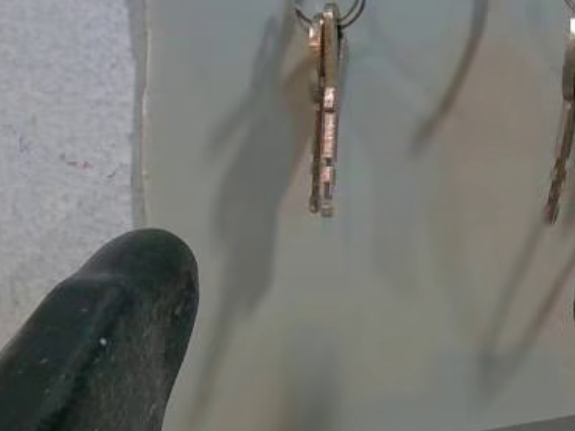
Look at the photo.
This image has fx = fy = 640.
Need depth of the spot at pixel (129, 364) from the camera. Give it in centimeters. 7.4 cm
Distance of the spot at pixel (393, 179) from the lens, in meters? 0.214 m
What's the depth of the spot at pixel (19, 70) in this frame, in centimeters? 18.3 cm
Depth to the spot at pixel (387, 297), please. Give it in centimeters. 22.8 cm
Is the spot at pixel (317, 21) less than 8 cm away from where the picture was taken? no
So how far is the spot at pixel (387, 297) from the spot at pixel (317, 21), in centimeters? 10.2 cm
